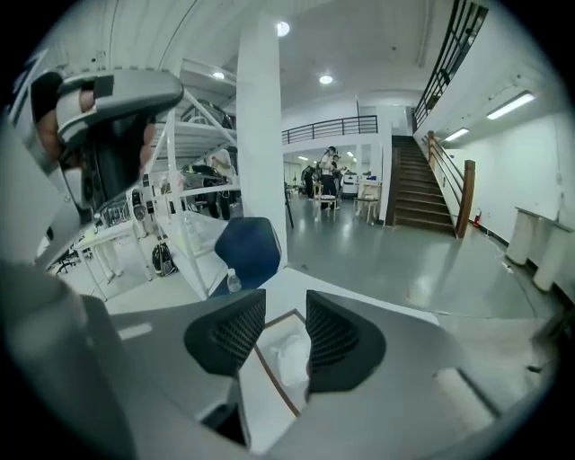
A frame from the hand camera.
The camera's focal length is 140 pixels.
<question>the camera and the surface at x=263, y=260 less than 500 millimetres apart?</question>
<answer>no</answer>
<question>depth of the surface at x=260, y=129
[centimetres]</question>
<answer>Its depth is about 76.0 centimetres.</answer>
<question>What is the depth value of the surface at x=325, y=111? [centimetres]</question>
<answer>I'd say 468.6 centimetres.</answer>
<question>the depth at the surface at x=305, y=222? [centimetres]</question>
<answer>The surface at x=305, y=222 sits about 251.6 centimetres away.</answer>
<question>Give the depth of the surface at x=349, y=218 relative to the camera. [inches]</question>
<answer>It's 100.0 inches away.</answer>
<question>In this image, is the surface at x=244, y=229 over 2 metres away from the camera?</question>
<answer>no</answer>
